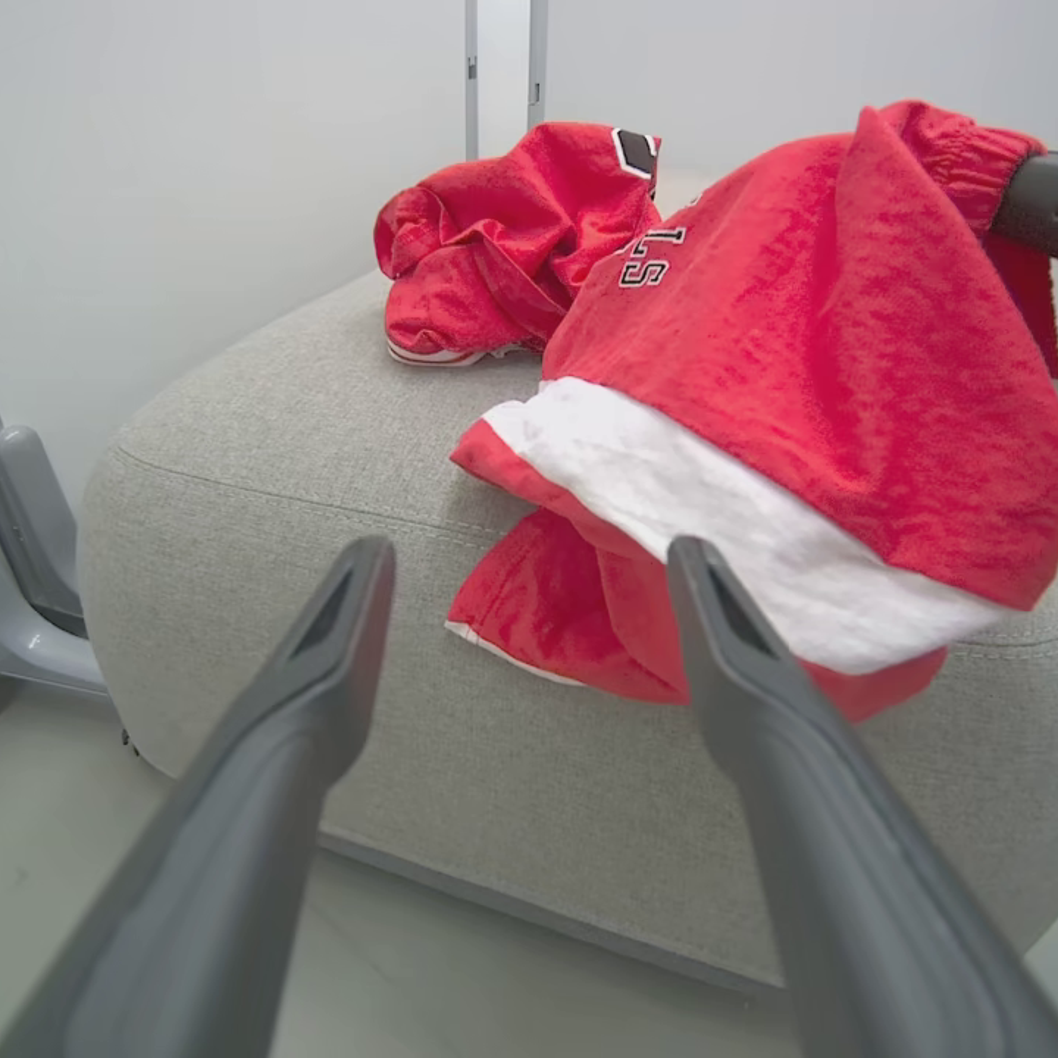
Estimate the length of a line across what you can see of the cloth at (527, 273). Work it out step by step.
Real size ≈ 10.2 cm
Edges: (510, 150), (538, 349)
Size in pixels = √((538 − 510)² + (349 − 150)²) = 201 px
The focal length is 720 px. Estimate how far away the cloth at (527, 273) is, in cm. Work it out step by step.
Distance = focal length × real size ÷ size in pixels = 720 × 10.2 ÷ 201 = 36.5 cm
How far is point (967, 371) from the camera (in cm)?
16.4
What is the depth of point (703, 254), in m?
0.21
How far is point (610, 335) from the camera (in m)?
0.24
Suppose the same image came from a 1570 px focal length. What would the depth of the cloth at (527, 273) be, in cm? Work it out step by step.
Distance = focal length × real size ÷ size in pixels = 1570 × 10.2 ÷ 201 = 79.7 cm
